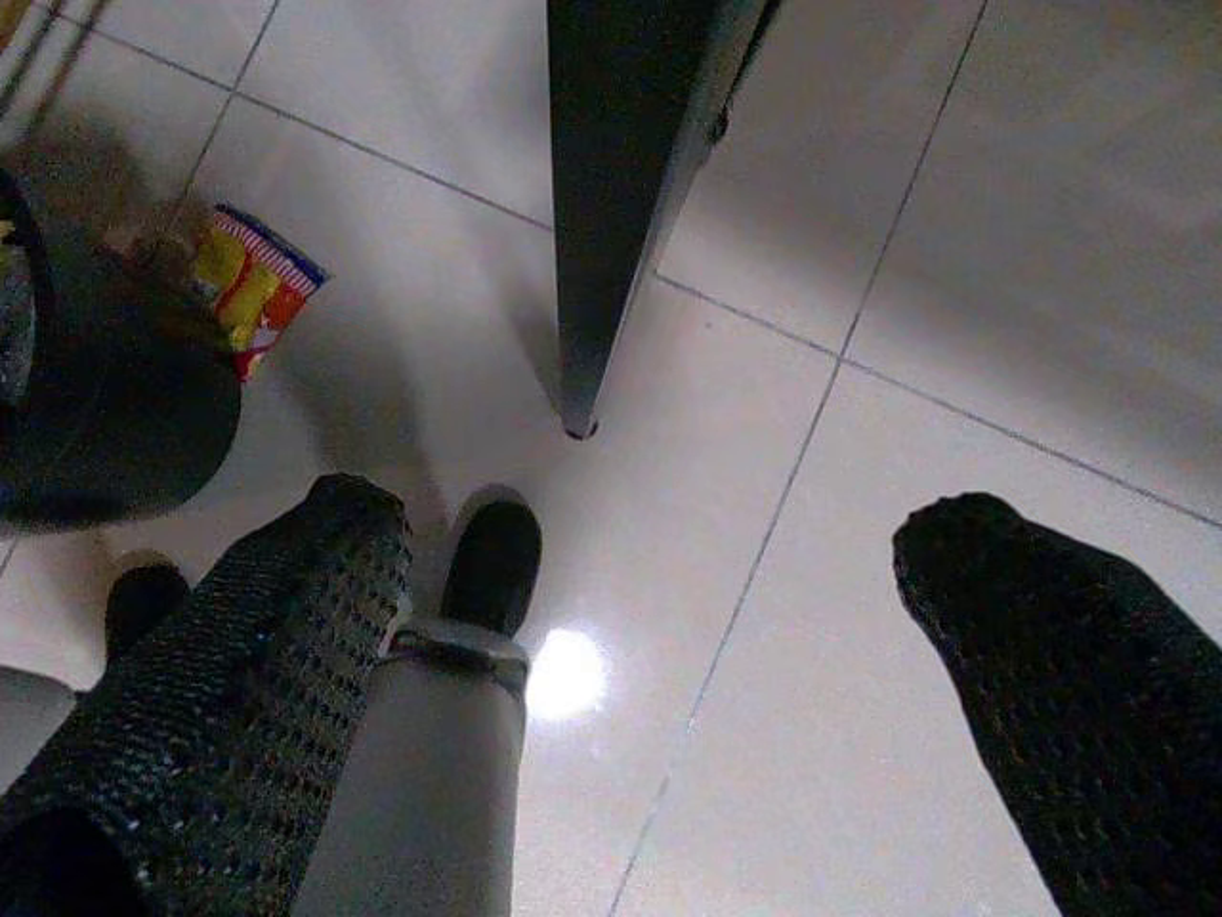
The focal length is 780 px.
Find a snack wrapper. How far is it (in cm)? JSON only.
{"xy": [252, 277], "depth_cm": 60.0}
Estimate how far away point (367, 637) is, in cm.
8.7
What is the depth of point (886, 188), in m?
0.640
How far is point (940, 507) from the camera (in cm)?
9.7
